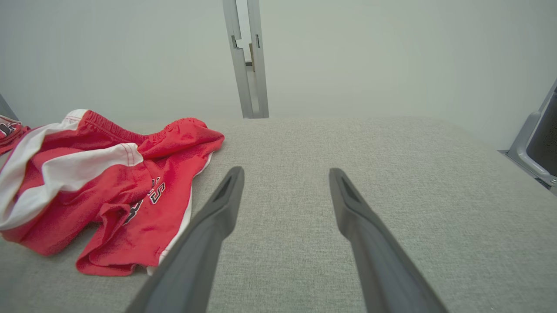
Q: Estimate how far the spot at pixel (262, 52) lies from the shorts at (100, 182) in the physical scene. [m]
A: 0.566 metres
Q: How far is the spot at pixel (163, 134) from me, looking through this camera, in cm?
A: 30.0 centimetres
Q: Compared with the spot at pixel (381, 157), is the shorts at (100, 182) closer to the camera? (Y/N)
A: Y
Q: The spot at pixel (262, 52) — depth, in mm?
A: 650 millimetres
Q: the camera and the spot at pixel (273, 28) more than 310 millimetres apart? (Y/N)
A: Y
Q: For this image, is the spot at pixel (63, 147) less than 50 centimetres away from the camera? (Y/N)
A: Y
